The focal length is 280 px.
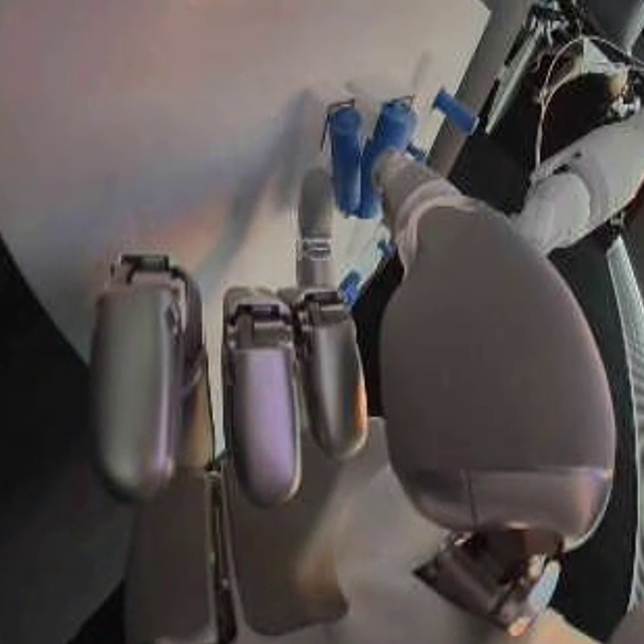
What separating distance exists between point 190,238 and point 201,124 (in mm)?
39

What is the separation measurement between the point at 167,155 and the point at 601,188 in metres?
0.476

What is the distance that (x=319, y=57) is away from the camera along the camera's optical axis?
0.093 m

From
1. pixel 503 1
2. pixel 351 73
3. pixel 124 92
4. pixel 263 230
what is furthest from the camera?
pixel 503 1

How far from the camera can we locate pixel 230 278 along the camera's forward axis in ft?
0.472

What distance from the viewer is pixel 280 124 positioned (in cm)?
10.4

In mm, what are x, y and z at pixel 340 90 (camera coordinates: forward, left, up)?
(116, -7, 89)

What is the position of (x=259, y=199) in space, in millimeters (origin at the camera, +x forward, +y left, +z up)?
(125, 30, 45)

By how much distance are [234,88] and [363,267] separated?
33.8 centimetres

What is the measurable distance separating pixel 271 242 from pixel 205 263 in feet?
0.150

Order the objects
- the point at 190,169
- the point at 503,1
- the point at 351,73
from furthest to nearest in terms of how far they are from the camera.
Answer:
the point at 503,1, the point at 351,73, the point at 190,169

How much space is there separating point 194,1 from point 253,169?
0.062 m

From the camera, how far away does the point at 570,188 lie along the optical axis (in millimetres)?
263

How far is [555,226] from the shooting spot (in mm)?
280

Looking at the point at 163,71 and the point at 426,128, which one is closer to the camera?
the point at 163,71

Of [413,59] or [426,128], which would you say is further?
[426,128]

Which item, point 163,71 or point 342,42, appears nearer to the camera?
point 163,71

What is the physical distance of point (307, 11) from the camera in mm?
74

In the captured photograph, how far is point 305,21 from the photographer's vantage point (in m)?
0.076

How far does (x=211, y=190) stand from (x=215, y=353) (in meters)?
0.101

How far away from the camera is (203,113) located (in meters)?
0.075

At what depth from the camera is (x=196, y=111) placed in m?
0.072

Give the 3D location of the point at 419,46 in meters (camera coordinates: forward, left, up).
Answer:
(0.139, -0.061, 0.144)
